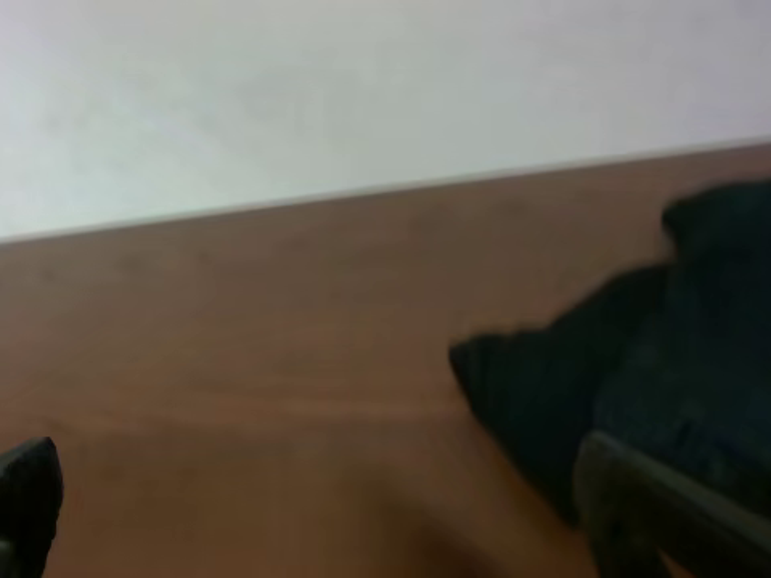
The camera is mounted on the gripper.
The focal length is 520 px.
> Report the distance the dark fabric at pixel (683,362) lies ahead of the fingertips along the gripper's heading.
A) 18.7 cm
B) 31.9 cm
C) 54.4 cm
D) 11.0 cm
A
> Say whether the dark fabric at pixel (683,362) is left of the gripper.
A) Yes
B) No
B
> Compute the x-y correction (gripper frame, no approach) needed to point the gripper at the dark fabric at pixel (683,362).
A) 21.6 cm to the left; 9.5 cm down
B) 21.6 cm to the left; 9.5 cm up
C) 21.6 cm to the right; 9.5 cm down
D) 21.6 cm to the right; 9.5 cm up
C
